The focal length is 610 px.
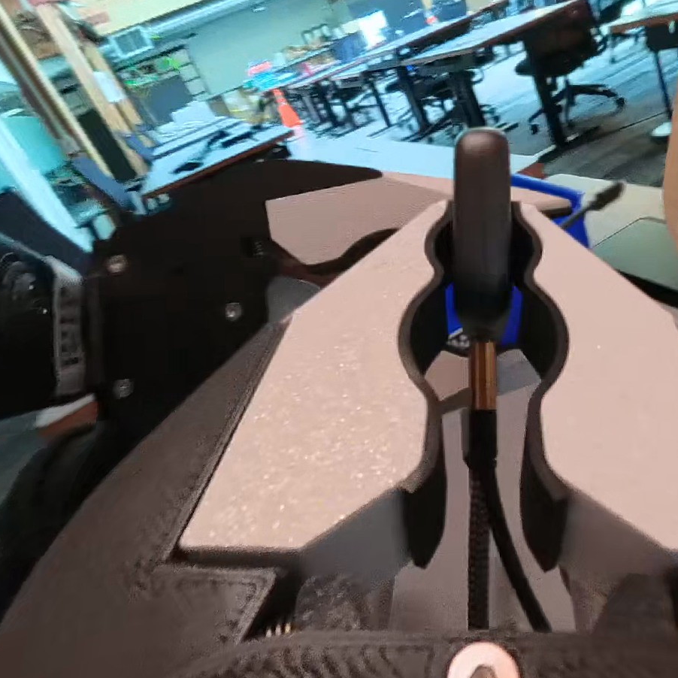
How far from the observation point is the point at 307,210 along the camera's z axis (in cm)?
20.7

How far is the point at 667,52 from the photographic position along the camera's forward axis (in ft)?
13.764

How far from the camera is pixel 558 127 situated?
3.283 meters

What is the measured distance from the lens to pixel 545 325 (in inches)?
3.74

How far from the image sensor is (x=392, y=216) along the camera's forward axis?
19.9 centimetres

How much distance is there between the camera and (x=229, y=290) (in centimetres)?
21.3

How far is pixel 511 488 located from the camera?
1.290 feet

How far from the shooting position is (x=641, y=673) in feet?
0.162
